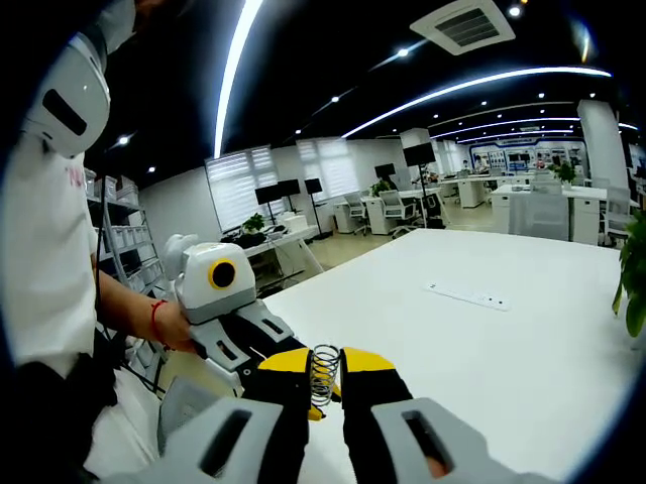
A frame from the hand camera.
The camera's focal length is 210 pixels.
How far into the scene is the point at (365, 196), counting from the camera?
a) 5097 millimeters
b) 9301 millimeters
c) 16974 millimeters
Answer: a
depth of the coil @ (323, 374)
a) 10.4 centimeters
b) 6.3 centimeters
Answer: a
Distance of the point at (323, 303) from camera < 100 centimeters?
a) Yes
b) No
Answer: a
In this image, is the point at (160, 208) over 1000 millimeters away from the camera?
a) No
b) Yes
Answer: b
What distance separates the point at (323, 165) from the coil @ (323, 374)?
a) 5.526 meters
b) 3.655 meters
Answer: a
